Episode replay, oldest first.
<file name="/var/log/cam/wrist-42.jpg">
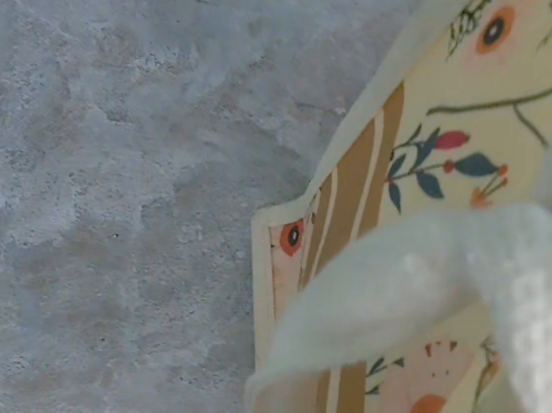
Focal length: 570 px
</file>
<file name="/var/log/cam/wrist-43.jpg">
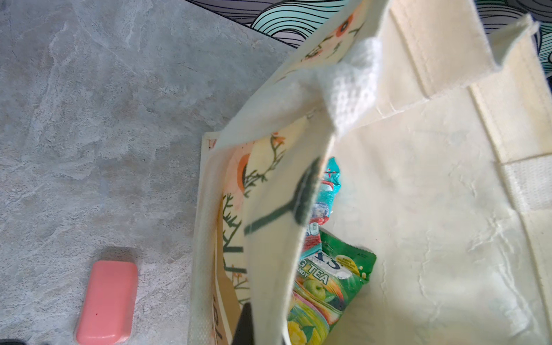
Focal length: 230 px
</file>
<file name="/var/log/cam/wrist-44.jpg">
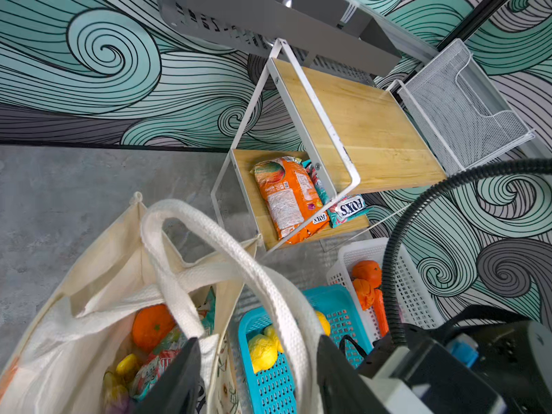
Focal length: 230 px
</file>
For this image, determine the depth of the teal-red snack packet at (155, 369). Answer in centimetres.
26 centimeters.
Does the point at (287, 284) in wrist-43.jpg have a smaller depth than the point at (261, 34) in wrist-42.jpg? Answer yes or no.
Yes.
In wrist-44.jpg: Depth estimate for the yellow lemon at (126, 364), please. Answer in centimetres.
28 centimeters.
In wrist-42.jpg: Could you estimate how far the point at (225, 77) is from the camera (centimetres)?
42 centimeters.
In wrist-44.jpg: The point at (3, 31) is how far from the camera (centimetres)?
31 centimeters.
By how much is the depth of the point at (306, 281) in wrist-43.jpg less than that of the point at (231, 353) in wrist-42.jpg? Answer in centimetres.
9 centimeters.
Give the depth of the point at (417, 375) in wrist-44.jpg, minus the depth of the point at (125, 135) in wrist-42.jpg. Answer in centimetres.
-29 centimeters.
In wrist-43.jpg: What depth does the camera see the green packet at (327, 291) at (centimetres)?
24 centimeters.
